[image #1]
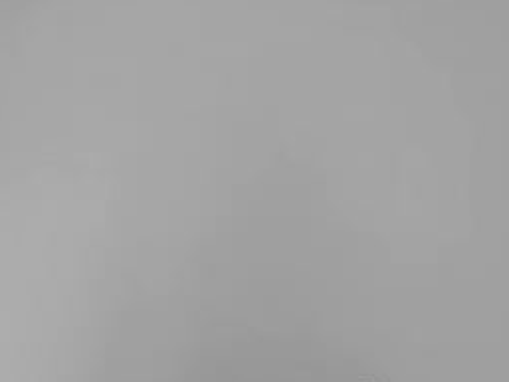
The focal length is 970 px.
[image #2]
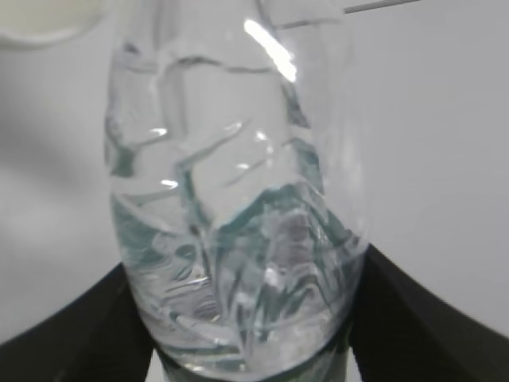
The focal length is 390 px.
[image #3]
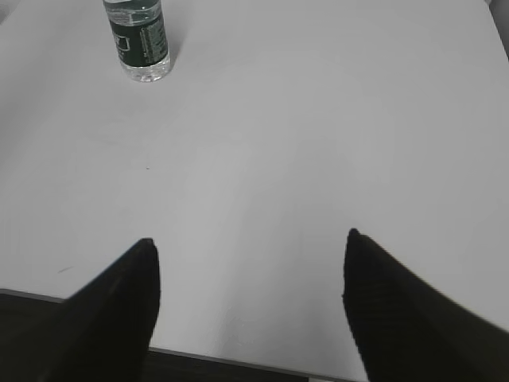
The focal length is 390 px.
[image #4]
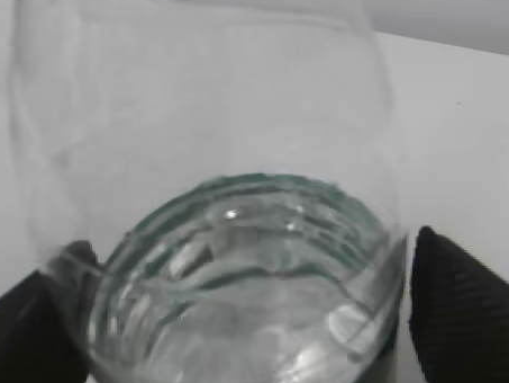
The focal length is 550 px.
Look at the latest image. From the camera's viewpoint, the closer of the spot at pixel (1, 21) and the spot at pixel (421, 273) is the spot at pixel (421, 273).
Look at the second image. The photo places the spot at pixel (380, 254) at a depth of 10.5 centimeters.
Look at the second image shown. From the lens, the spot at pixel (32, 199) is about 21.4 centimeters away.
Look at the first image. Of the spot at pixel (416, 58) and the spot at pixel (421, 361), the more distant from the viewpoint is the spot at pixel (416, 58).
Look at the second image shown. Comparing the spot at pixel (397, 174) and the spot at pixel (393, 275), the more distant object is the spot at pixel (397, 174).
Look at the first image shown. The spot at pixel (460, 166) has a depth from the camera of 46.6 centimeters.
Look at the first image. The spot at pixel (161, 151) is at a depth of 44.4 centimeters.
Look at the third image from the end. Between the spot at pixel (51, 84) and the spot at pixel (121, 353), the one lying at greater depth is the spot at pixel (51, 84).
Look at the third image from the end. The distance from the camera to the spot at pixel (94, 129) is 25.7 centimeters.
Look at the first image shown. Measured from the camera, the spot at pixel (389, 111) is 48.0 centimeters away.
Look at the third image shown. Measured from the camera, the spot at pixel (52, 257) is 35.1 centimeters away.
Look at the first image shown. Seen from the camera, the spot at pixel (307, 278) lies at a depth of 41.4 centimeters.
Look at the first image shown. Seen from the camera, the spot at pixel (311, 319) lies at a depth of 40.1 centimeters.
